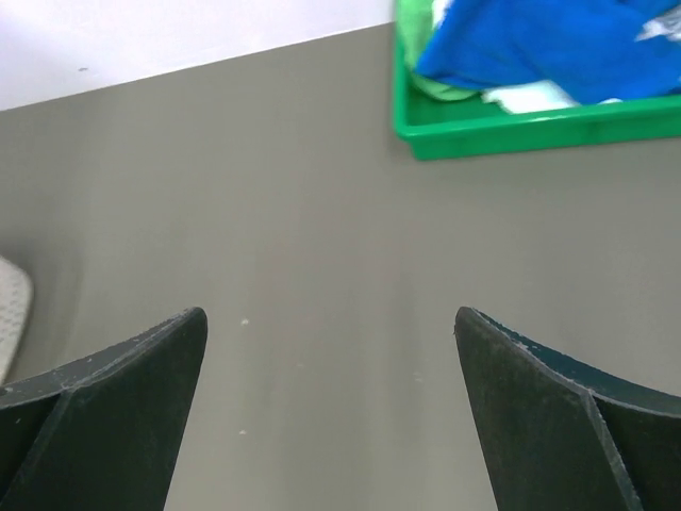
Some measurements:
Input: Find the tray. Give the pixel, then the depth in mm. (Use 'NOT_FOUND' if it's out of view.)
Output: (512, 122), 374 mm
